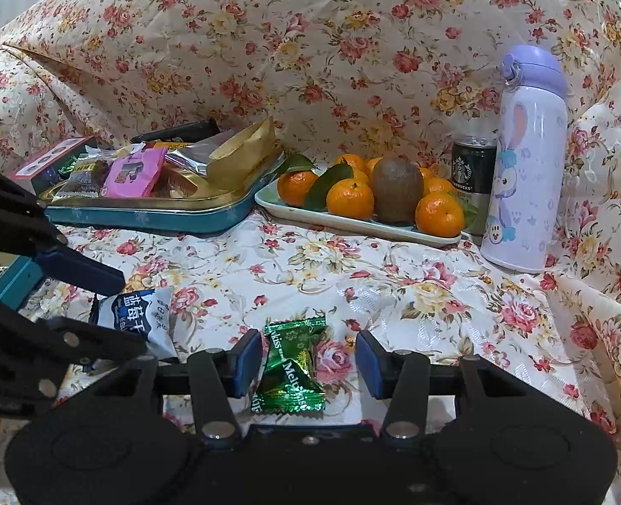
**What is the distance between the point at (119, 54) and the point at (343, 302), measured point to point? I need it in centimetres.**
45.4

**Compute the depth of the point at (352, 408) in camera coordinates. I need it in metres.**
0.132

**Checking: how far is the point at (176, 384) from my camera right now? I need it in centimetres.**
8.3

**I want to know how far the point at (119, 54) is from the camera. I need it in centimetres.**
32.2

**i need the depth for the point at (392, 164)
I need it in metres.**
0.271

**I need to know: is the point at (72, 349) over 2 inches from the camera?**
yes

